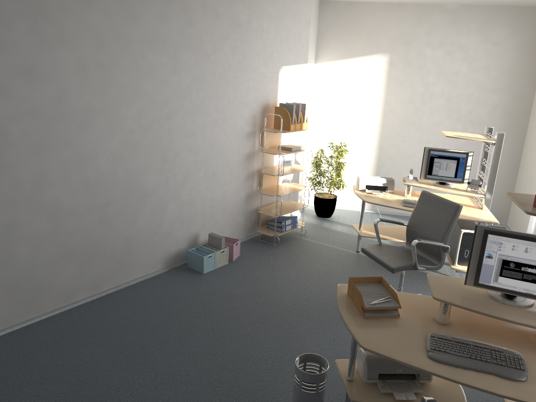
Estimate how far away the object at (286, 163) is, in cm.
565.1
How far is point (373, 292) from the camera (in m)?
2.819
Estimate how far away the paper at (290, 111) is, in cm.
547.5
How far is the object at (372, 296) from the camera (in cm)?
286.5
